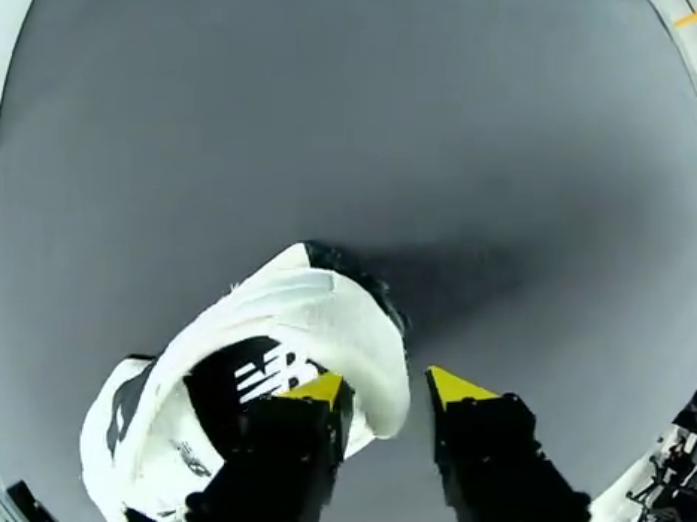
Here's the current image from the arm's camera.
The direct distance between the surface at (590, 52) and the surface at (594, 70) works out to 2.3 centimeters.
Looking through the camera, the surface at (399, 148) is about 18.4 centimeters away.
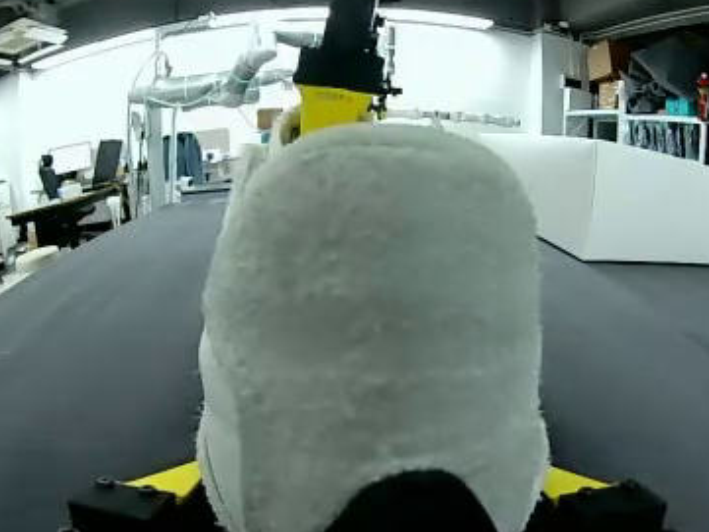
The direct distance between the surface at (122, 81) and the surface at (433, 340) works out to 558.8 centimeters.
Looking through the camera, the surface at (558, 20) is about 404.9 centimeters away.
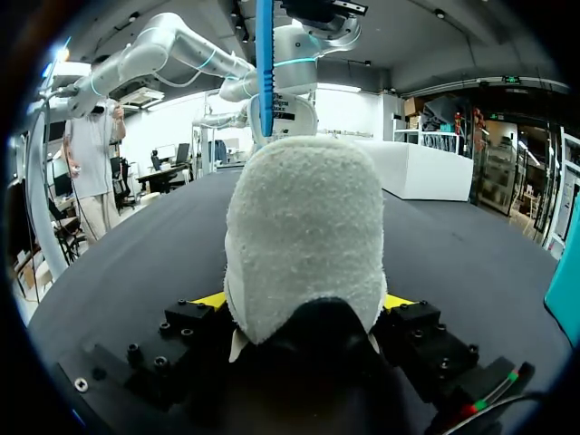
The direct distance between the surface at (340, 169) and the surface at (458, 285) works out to 18.8 centimeters.
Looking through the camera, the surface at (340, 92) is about 393.4 centimeters away.
